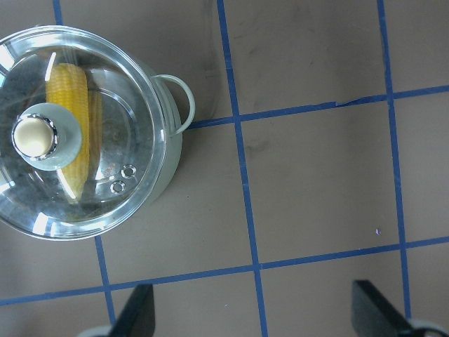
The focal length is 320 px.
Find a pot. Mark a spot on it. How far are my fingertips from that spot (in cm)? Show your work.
Where the fingertips would meet: at (250, 288), depth: about 16.0 cm
Pot: at (119, 127), depth: about 41.6 cm
Forward = object depth - fingertip depth = 41.6 - 16.0 = 25.6 cm
Right of the fingertips: about -15.1 cm
Down from the fingertips: about -11.0 cm
Distance = sqrt(forward^2 + right^2 + down^2) = sqrt(25.6^2 + (-15.1)^2 + (-11.0)^2) = 31.7 cm
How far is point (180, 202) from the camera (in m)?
0.51
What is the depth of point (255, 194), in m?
0.51
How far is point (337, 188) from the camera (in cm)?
50.9
